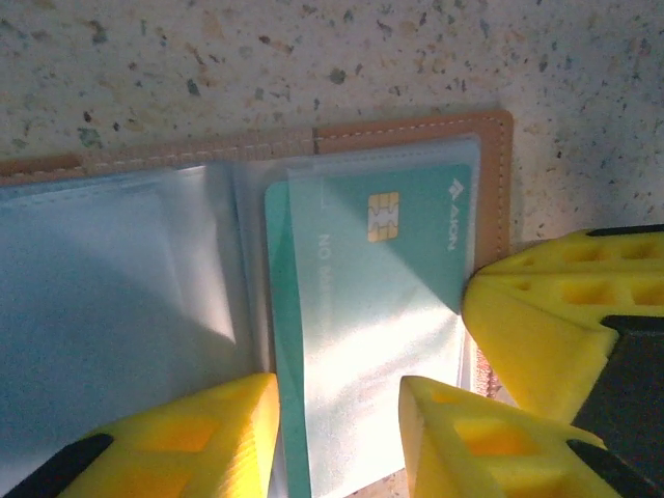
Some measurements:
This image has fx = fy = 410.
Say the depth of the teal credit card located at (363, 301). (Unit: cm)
10.0 cm
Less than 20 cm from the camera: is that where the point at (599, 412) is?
yes
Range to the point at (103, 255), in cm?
7.6 cm
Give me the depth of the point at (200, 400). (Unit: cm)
7.5 cm
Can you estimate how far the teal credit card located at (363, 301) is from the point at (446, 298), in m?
0.027 m
